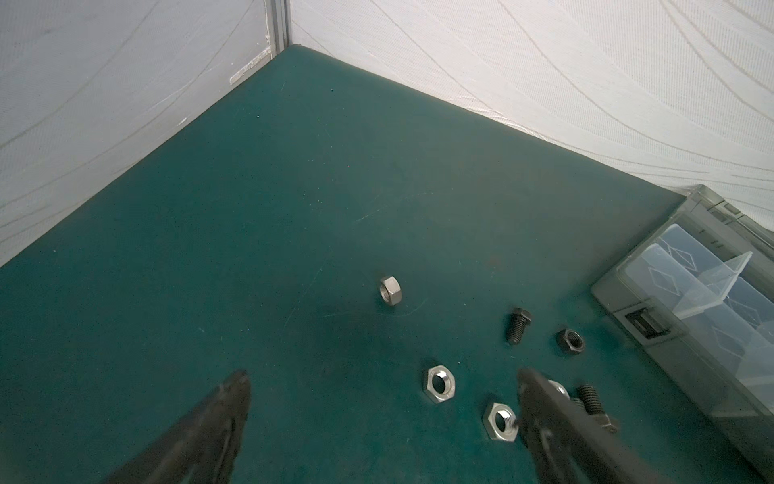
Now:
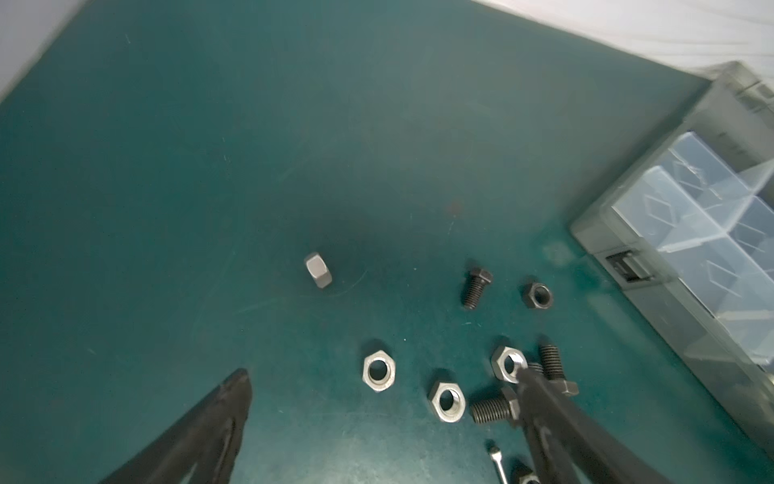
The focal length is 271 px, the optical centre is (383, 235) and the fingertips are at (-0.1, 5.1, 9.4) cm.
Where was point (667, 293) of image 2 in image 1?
[683, 346]
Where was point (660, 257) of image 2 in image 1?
[671, 313]
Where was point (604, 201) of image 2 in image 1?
[617, 266]
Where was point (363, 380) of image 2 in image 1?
[425, 391]
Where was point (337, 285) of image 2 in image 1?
[401, 308]
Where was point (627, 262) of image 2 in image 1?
[644, 318]
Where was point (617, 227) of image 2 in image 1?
[631, 285]
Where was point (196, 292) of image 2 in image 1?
[288, 296]
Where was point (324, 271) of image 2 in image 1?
[398, 289]
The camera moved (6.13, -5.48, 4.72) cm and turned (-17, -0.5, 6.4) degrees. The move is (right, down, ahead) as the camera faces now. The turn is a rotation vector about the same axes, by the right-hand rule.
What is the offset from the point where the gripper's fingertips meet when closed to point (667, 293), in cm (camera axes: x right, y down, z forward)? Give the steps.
In image 1: (683, 346)
Lens distortion: small, but non-square pixels can throw off triangulation
Depth by eye ≈ 21.9 cm
Right of the camera ≈ 23.1 cm
Down from the camera ≈ 4.5 cm
From the fingertips = (right, down, depth) - fingertips = (23.1, 4.5, 21.9) - (-0.1, 5.1, 9.4) = (23.2, -0.6, 12.5) cm
Is that point where the fingertips would close? no
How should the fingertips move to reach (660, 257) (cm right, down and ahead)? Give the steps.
In image 1: (671, 313)
Lens distortion: small, but non-square pixels can throw off triangulation
Depth by eye ≈ 21.4 cm
Right of the camera = (x - centre x) * depth / focal length = (660 - 383) * 21.4 / 271 = 21.9 cm
Down from the camera = (y - centre y) * depth / focal length = (257 - 235) * 21.4 / 271 = 1.7 cm
From the fingertips = (right, down, depth) - fingertips = (21.9, 1.7, 21.4) - (-0.1, 5.1, 9.4) = (22.0, -3.4, 12.0) cm
Is that point where the fingertips would close? no
